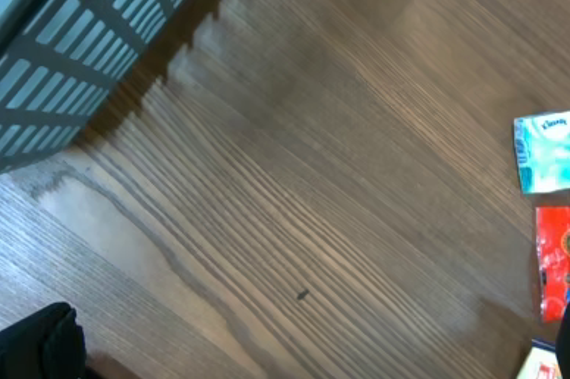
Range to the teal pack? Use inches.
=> 17.2
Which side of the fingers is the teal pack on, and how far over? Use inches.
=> right by 8.1
